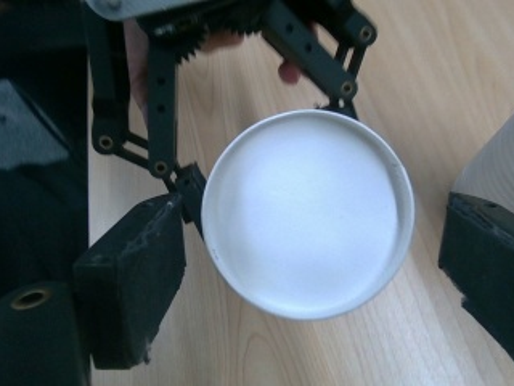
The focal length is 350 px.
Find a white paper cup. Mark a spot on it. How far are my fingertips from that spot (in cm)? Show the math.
Where the fingertips would meet: pixel (309, 213), depth ≈ 11.2 cm
White paper cup: pixel (309, 208), depth ≈ 12.0 cm
Ahead = object depth - fingertip depth = 12.0 - 11.2 = 0.8 cm
Right of the fingertips ≈ 0.0 cm
Down from the fingertips ≈ -0.1 cm
Distance = √(ahead² + right² + down²) = √(0.8² + 0.0² + (-0.1)²) = 0.8 cm
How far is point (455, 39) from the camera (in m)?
0.312
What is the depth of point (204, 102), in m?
0.291
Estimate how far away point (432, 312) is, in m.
0.215
